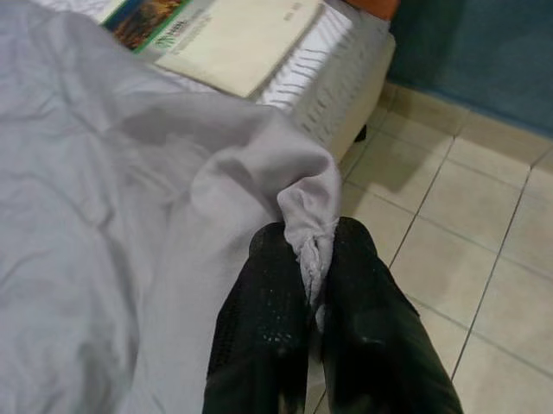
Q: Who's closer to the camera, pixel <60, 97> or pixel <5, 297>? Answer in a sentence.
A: The nearer to the camera, of pixel <60, 97> and pixel <5, 297>, is pixel <5, 297>.
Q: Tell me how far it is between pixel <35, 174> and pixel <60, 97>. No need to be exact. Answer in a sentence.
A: Pixel <35, 174> and pixel <60, 97> sit about 106 millimetres from each other.
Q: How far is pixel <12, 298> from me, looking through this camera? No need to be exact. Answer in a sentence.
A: Pixel <12, 298> is at a depth of 291 millimetres.
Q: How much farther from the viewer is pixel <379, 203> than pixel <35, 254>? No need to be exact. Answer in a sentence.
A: The front-to-back separation from pixel <35, 254> back to pixel <379, 203> is 530 millimetres.
